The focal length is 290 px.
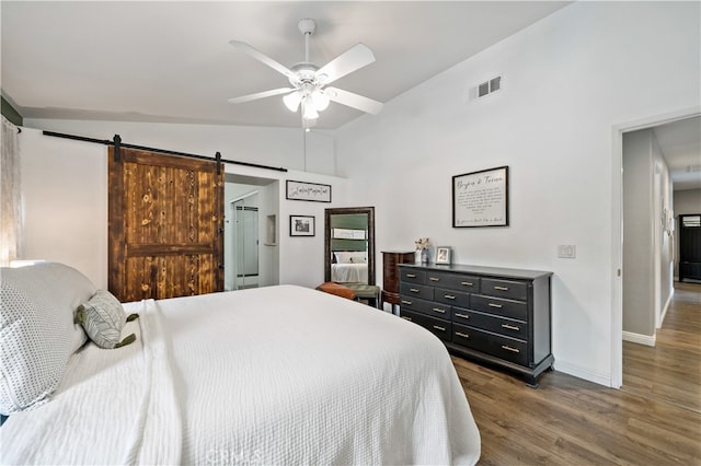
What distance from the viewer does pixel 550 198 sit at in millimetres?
2697

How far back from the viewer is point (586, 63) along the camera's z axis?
2479mm

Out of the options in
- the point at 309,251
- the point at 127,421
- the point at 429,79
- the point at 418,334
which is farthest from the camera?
the point at 309,251

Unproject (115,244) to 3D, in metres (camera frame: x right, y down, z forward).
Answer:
(-2.51, 0.12, 3.13)

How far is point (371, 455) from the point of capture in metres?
1.05

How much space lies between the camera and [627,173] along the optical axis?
3.37 m

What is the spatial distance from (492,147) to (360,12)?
1.82 meters

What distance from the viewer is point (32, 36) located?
2.11 metres

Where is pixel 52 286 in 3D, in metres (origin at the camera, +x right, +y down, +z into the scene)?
(-1.20, 0.21, 1.18)

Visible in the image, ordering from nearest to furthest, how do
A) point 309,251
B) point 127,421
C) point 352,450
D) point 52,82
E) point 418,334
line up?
point 127,421
point 352,450
point 418,334
point 52,82
point 309,251

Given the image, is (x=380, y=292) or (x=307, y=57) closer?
(x=307, y=57)

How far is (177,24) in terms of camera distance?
7.30 ft

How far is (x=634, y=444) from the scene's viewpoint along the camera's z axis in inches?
67.2

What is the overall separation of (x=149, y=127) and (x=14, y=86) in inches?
49.5

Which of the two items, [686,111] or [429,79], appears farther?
[429,79]

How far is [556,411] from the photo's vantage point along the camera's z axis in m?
2.02

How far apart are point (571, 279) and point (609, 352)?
0.61 m

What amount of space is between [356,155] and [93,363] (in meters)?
4.30

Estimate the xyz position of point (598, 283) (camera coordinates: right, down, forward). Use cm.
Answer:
(205, 42, 242)

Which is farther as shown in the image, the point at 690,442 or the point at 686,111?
the point at 686,111

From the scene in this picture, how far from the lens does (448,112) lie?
3508 mm

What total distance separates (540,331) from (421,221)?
1.81m

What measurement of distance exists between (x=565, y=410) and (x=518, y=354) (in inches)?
18.1
